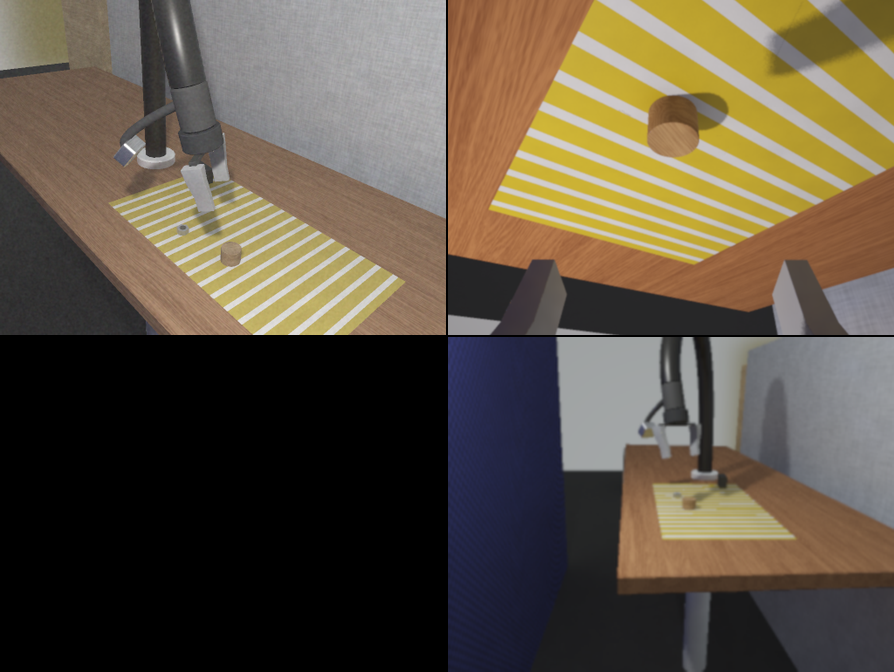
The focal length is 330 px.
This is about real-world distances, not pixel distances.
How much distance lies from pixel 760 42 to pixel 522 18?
0.420 ft

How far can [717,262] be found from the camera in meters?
0.439

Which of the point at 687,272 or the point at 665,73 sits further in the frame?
the point at 687,272

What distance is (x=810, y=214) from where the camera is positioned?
335 mm

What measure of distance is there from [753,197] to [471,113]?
24.0cm

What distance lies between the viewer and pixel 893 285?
53.0 cm

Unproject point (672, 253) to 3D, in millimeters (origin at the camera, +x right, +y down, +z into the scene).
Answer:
(2, 109, 412)

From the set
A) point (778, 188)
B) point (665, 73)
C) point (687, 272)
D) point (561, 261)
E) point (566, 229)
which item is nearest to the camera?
point (665, 73)

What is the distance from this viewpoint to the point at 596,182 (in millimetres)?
287

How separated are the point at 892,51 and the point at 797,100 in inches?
2.19

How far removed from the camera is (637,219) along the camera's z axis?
0.340 meters

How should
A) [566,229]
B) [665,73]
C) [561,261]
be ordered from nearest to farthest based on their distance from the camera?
[665,73] → [566,229] → [561,261]

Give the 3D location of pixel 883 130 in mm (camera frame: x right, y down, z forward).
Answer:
(154, -27, 237)

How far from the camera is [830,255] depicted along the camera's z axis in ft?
1.384

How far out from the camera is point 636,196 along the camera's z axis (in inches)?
12.00

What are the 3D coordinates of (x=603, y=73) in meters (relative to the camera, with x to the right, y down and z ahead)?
(-0.041, -0.057, 0.196)

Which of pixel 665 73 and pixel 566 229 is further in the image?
pixel 566 229

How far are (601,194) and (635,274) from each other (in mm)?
217

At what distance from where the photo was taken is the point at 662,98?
20.9 centimetres

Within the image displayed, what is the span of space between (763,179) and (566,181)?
0.172 meters

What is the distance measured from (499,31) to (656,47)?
0.276ft

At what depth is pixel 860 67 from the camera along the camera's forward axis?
7.64 inches
